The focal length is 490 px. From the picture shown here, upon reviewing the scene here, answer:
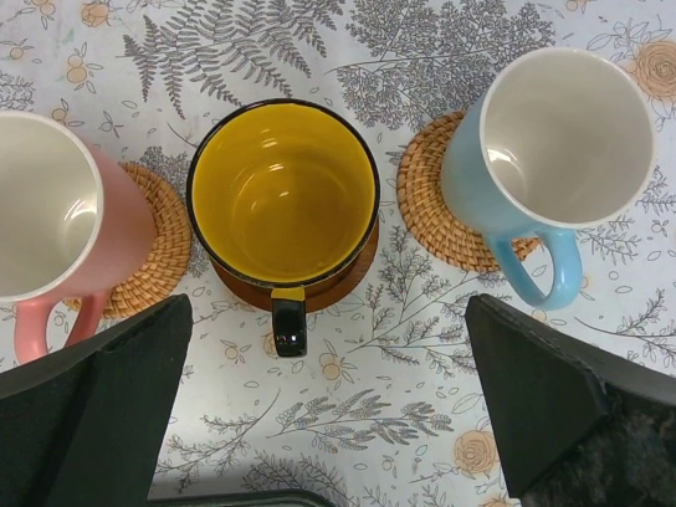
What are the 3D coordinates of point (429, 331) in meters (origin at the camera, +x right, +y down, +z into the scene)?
(0.058, 0.050, 0.313)

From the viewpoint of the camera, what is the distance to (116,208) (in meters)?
0.218

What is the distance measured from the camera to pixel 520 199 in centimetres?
31.1

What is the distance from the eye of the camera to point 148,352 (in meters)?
0.115

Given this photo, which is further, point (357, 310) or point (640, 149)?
point (357, 310)

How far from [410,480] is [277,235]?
0.571ft

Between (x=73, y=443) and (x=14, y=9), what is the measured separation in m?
0.352

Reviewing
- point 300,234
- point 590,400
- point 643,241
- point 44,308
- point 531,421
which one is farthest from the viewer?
point 643,241

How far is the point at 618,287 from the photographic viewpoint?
322mm

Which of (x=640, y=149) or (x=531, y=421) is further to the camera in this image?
(x=640, y=149)

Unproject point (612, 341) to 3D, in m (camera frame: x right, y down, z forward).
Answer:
(0.179, 0.057, 0.319)

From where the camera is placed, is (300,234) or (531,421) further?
(300,234)

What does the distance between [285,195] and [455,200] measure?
10.4 cm

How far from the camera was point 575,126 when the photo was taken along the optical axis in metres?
0.253

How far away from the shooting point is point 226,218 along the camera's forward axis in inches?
11.24

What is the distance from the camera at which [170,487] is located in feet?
0.972

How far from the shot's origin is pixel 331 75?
325 millimetres

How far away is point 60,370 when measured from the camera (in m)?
0.086

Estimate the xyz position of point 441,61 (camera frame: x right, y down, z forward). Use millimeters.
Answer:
(71, -131, 330)

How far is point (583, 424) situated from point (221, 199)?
0.728 ft

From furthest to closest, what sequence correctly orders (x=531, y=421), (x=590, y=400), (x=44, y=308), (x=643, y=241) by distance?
(x=643, y=241) > (x=44, y=308) > (x=531, y=421) > (x=590, y=400)

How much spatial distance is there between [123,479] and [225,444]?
0.211m

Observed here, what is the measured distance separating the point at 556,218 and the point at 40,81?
33.1cm
